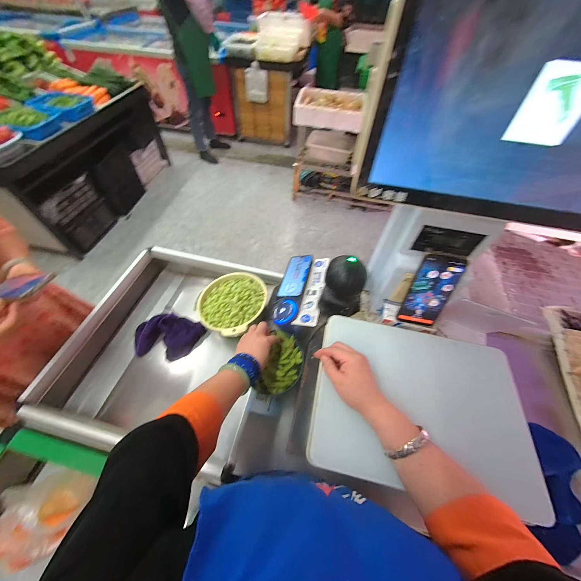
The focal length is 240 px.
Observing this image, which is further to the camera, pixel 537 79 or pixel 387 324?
pixel 387 324

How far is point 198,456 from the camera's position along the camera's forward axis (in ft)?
1.08

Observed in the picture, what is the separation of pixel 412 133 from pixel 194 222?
2.26m

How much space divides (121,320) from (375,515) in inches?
32.50

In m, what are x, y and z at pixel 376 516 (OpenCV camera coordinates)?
(0.097, 0.255, 0.276)

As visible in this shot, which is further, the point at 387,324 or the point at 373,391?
the point at 387,324

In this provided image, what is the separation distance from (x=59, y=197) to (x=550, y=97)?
7.727 feet

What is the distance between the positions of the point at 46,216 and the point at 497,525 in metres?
2.40

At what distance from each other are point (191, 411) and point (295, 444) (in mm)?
218

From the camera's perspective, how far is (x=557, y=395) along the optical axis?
0.67 metres

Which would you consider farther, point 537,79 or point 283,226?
point 283,226

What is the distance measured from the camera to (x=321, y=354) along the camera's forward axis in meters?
0.43

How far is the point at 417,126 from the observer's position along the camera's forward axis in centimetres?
29.9

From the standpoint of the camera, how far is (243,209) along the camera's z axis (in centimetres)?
245.2

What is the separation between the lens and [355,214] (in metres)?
2.36

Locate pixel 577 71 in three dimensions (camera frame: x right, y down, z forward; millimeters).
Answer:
(281, -214, 240)

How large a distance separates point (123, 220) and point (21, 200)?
811 mm

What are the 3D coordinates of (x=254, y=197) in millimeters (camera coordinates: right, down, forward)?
(-374, -959, 2531)

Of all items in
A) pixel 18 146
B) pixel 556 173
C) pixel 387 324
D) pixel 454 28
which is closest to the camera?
pixel 454 28

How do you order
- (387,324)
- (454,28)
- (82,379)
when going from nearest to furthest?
(454,28) → (387,324) → (82,379)

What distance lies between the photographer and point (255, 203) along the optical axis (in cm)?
249.0

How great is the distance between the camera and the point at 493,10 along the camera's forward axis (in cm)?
22.5

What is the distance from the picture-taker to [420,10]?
9.08 inches
